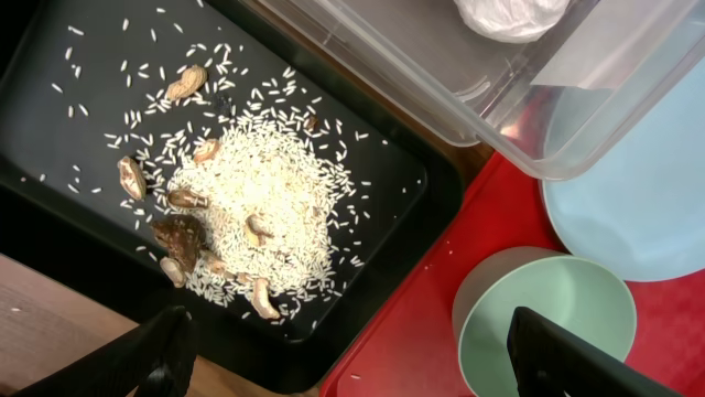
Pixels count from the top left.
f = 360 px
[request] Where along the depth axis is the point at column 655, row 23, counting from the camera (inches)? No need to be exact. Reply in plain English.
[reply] In this image, the depth of the point at column 655, row 23 is roughly 6 in.
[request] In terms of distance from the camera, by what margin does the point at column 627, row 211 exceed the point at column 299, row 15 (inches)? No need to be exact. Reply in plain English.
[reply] The distance from the camera to the point at column 627, row 211 minus the distance to the point at column 299, row 15 comes out to 2 in.
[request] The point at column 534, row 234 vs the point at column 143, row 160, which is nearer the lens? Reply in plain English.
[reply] Between the point at column 534, row 234 and the point at column 143, row 160, the one closer to the camera is the point at column 143, row 160.
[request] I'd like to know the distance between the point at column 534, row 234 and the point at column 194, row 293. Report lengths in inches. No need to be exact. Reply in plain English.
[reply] The direct distance between the point at column 534, row 234 and the point at column 194, row 293 works out to 10 in.
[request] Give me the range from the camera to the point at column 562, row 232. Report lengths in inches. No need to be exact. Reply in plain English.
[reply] The camera's distance to the point at column 562, row 232 comes out to 10 in.
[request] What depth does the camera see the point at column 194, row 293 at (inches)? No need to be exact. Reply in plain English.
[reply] The point at column 194, row 293 is at a depth of 10 in.
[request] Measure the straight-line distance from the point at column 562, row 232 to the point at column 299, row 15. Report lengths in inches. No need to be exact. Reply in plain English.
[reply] The straight-line distance between the point at column 562, row 232 and the point at column 299, row 15 is 9 in.
